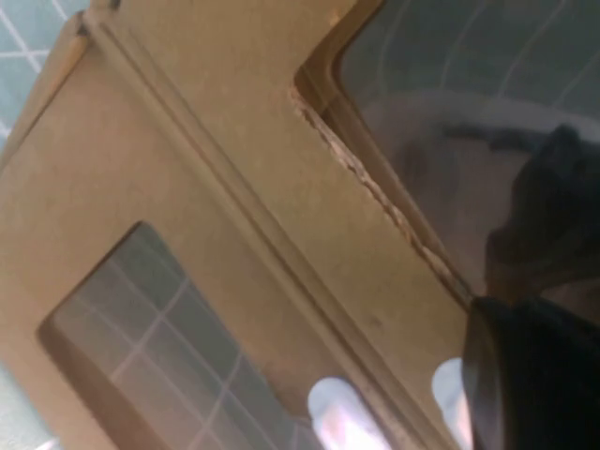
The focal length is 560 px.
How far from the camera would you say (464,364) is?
119 mm

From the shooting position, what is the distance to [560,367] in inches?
3.37

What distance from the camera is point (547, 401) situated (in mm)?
76

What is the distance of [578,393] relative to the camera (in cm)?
7.8

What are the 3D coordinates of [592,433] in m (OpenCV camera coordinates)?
(0.036, 0.024, 0.068)

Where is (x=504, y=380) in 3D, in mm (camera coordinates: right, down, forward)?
(32, 22, 86)

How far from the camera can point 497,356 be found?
0.09 metres

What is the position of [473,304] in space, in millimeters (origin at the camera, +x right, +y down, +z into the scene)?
(37, 15, 115)

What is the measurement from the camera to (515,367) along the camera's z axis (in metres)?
0.09

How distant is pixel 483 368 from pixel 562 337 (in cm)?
1.6

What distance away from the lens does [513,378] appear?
0.08 m

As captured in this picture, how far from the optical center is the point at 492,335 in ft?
0.33

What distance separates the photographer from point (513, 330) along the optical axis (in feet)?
0.32
